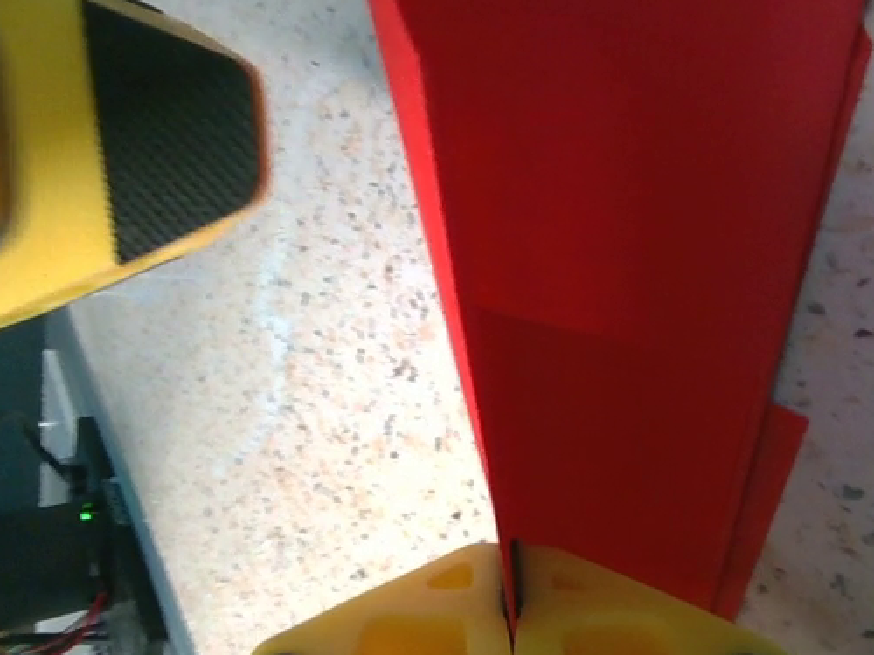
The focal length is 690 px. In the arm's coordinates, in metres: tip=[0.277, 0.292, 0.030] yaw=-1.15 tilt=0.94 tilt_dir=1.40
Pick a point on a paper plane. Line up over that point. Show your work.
Paper plane: at (642, 252)
Spot straight below the gripper: (586, 558)
Gap right in the picture ≈ 0.011 m
Gap up in the picture ≈ 0.045 m
Picture right, in the arm's axes = (cos(yaw), sin(yaw)) = (cos(-1.15), sin(-1.15)) = (0.408, -0.913)
Picture up, in the arm's axes = (-sin(yaw), cos(yaw)) = (0.913, 0.408)
Move = gap right * picture right + gap up * picture up = 0.011 * (0.408, -0.913) + 0.045 * (0.913, 0.408) = (0.046, 0.008) m
New position = tip + move = (0.277, 0.292) + (0.046, 0.008) = (0.323, 0.300) m
Distance to move = sqrt(0.046^2 + 0.008^2) = 0.047 m
Lined up to begin with (within 0.02 m)? 0.047 >= 0.02, so no
